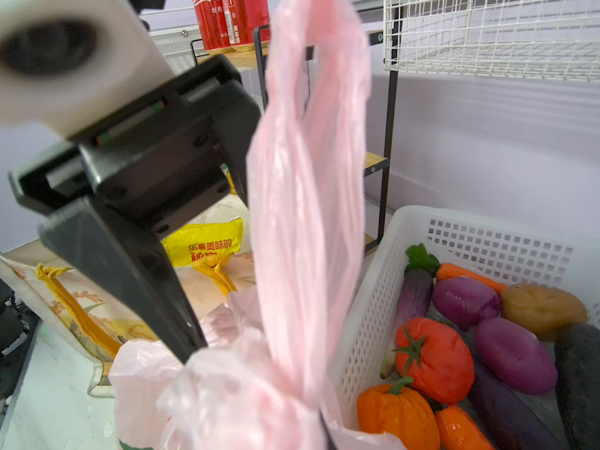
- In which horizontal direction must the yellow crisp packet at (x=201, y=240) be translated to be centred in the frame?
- right
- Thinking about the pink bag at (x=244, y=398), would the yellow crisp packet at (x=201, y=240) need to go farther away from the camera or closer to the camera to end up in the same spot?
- closer
